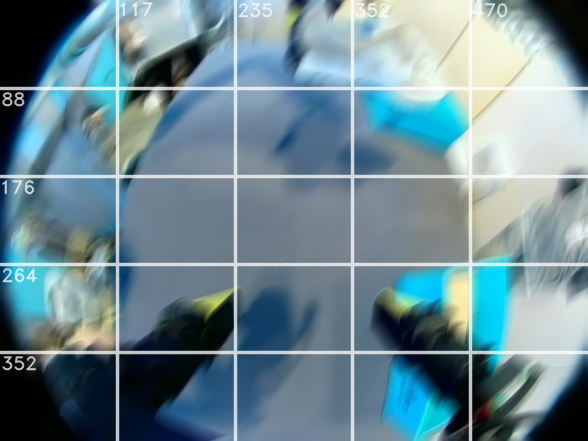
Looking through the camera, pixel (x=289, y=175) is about 15.6 in away.
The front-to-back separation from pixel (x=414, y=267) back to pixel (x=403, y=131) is 3.7 in.
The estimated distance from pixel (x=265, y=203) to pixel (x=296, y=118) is 9.8 in.
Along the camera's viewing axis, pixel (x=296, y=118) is 17.5 in out.
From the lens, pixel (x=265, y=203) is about 14.6 in away.
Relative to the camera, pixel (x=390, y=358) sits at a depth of 12.5 in.
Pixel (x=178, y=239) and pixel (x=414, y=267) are 19.9 in apart.
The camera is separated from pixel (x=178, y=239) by 12.7 in.
